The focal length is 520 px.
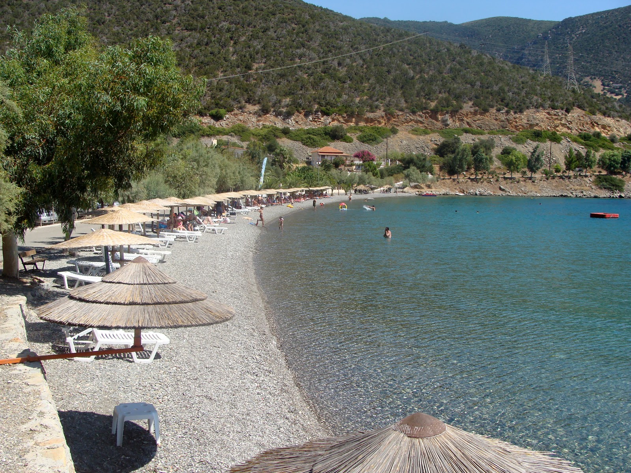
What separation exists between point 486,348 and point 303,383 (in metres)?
4.43

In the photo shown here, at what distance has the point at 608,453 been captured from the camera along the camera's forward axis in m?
6.91

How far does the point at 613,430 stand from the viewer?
24.7 feet

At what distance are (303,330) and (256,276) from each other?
6.34 m

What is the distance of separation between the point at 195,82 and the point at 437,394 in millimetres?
8029

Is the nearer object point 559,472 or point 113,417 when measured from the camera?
point 559,472

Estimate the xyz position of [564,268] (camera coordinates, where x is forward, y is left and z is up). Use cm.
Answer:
(2252, -1083, -140)

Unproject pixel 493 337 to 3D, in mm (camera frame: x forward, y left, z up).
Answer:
(11781, -4047, -2304)

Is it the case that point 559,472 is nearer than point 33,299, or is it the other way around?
point 559,472

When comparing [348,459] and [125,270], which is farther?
[125,270]

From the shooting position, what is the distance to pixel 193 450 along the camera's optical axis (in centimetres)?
597

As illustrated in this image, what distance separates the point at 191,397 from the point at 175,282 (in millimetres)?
2017

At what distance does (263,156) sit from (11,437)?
61.9 metres

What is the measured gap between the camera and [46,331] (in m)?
8.98

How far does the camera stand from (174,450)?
594cm

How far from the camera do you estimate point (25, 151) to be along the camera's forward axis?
10016mm

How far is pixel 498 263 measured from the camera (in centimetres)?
2320

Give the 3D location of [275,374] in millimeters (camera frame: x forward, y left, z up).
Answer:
(8891, 688, -2370)

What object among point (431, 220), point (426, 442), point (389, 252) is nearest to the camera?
point (426, 442)

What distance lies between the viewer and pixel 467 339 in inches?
452

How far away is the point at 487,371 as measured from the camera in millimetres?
9570

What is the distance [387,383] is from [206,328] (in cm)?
418

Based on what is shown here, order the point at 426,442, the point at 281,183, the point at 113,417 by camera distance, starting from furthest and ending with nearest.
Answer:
the point at 281,183 → the point at 113,417 → the point at 426,442
